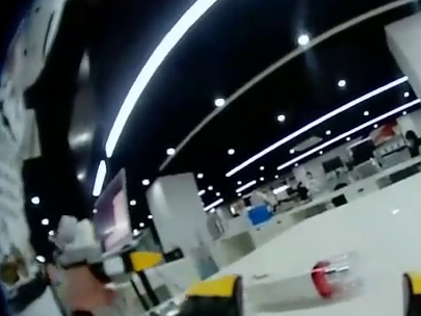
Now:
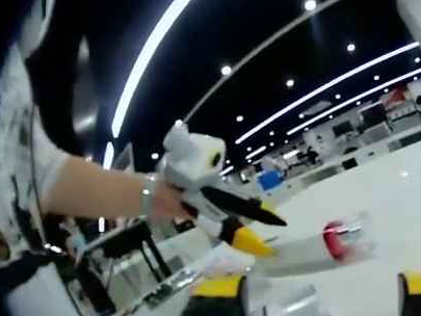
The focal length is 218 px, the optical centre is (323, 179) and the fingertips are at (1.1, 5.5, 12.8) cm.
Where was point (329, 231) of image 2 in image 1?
[317, 270]
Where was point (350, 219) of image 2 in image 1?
[339, 259]
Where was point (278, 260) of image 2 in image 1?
[267, 297]
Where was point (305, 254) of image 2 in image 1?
[293, 291]
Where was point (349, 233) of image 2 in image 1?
[337, 272]
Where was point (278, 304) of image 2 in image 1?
out of view
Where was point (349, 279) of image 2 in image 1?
[338, 315]
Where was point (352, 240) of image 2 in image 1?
[340, 279]
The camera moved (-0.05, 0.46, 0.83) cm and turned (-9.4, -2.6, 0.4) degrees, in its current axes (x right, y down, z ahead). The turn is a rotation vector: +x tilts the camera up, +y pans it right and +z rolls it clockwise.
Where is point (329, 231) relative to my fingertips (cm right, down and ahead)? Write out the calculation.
Same point in image 1: (317, 270)
Lens distortion: small
Corrected for the turn = (317, 270) rotated by (9.4, 2.6, -0.4) degrees = (327, 230)
Shift in x = 327 - 329 = -2 px, too small to triangulate
Estimated depth ≈ 22.4 cm
Right of the camera = (x - centre x) · depth / focal length = (329 - 323) · 22.4 / 218 = 0.6 cm
Down from the camera = (y - centre y) · depth / focal length = (231 - 179) · 22.4 / 218 = 5.3 cm
Offset = (right, down, depth) - fingertips = (0.6, 5.3, 22.4) - (1.1, 5.5, 12.8) = (-0.5, -0.2, 9.6) cm
Between the fingers? no
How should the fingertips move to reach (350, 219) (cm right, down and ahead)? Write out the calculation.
Same point in image 1: (339, 259)
Lens distortion: small
Corrected for the turn = (339, 259) rotated by (9.4, 2.6, -0.4) degrees = (348, 221)
Shift in x = 348 - 350 = -2 px, too small to triangulate
Estimated depth ≈ 23.0 cm
Right of the camera ≈ 3.0 cm
Down from the camera ≈ 4.3 cm
Offset = (right, down, depth) - fingertips = (3.0, 4.3, 23.0) - (1.1, 5.5, 12.8) = (1.9, -1.2, 10.2) cm
Between the fingers? no
